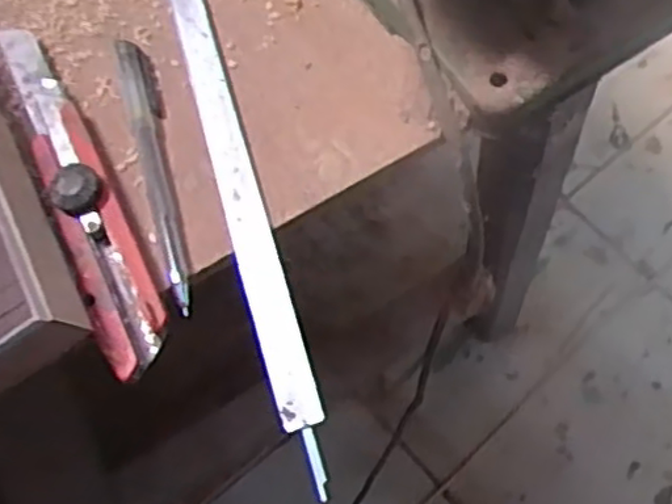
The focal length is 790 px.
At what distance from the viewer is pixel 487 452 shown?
3.274ft

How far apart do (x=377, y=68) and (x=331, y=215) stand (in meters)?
0.677

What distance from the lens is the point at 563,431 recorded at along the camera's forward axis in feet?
3.306

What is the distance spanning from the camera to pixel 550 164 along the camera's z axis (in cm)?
63.9

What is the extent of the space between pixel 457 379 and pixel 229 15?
0.728 m

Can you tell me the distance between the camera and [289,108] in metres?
0.379

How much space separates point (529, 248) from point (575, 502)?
37.2 centimetres

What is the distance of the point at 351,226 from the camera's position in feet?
3.593

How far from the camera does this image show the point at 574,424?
3.318 feet

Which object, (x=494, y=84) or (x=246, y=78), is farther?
(x=246, y=78)

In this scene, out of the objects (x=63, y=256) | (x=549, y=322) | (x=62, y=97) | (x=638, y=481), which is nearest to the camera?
(x=63, y=256)

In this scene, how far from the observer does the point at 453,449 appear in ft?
3.276

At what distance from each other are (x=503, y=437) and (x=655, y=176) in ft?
1.436

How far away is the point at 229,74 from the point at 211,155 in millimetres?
50

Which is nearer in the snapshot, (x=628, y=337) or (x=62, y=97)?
(x=62, y=97)

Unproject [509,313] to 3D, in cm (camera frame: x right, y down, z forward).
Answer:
(21.1, 7.4, 95.3)

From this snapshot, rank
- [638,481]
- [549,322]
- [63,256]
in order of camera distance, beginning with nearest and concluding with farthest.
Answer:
1. [63,256]
2. [638,481]
3. [549,322]

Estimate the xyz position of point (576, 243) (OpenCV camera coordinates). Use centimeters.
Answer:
(33.7, -1.2, 109.9)

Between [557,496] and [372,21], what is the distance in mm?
759

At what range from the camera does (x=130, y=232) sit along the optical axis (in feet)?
1.153

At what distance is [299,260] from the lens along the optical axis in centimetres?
104.9

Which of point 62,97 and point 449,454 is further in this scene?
point 449,454

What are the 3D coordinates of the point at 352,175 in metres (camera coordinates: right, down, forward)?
(0.007, -0.035, 0.361)
